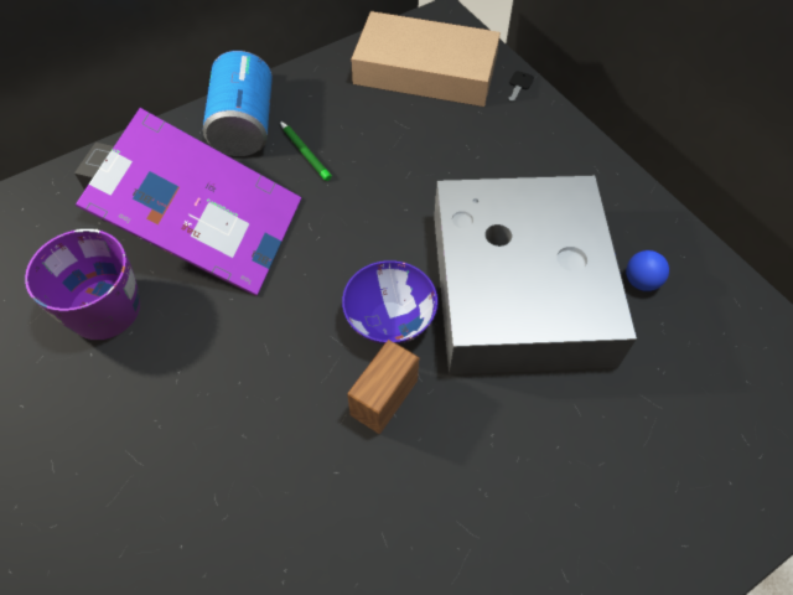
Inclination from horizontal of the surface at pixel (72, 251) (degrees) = 85
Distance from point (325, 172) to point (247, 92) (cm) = 12.9
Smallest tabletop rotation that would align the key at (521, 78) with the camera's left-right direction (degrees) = 65
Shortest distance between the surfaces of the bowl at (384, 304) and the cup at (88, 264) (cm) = 21.0
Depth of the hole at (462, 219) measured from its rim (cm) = 0.4
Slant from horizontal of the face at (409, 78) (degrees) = 90
